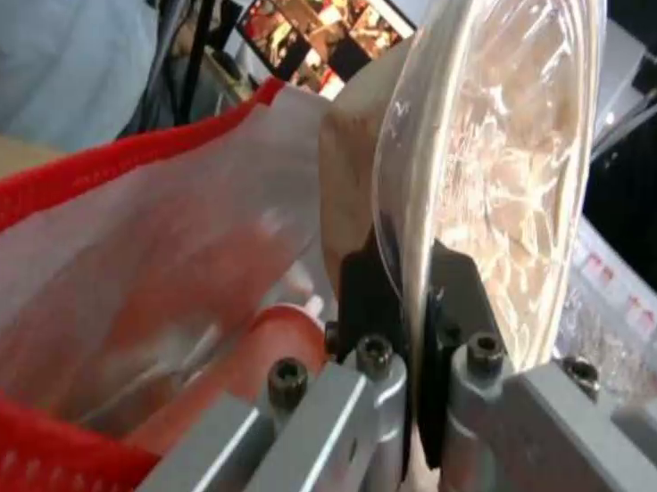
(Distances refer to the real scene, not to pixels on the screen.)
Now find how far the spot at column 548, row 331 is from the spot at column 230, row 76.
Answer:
1441 mm
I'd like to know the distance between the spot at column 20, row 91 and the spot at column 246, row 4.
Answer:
987 mm
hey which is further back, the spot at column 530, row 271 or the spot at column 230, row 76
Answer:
The spot at column 230, row 76
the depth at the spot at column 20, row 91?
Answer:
723 mm
